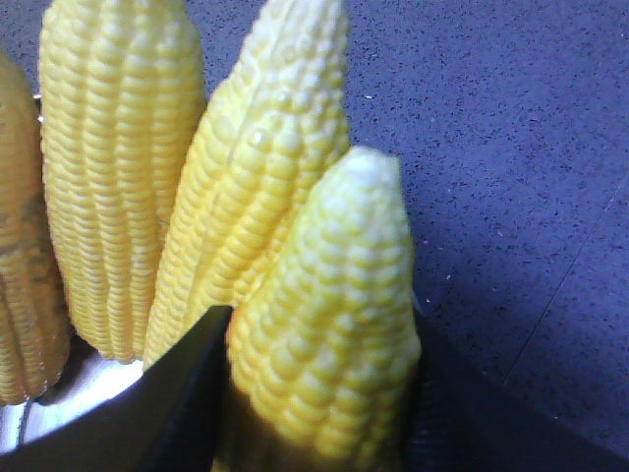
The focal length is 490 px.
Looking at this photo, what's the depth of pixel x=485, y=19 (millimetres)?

The camera is separated from pixel x=485, y=19 by 341 mm.

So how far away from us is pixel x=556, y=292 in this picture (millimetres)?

Relative to the camera, pixel x=556, y=292 sits at a depth of 268 mm.

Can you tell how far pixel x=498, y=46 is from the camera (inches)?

The camera sees pixel x=498, y=46 at a depth of 13.0 in.

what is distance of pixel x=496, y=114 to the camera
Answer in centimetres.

Relative to the camera, pixel x=496, y=114 sits at a depth of 31.2 cm.

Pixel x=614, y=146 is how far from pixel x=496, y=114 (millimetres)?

A straight line from pixel x=496, y=114 to pixel x=614, y=146 would be 70 mm long.

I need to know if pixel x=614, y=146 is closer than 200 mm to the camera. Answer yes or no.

No

